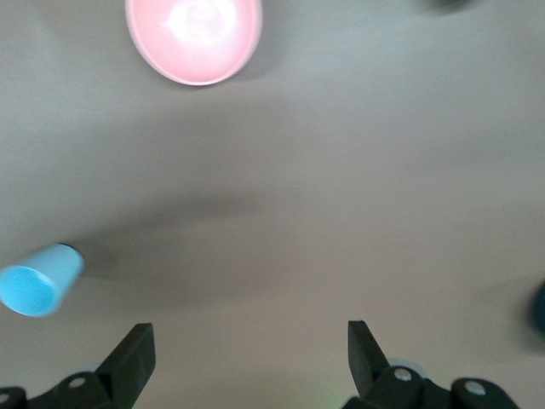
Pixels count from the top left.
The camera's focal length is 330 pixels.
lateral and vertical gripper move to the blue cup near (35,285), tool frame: Left 32 centimeters, down 9 centimeters.
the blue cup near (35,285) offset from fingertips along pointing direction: 29 centimeters.
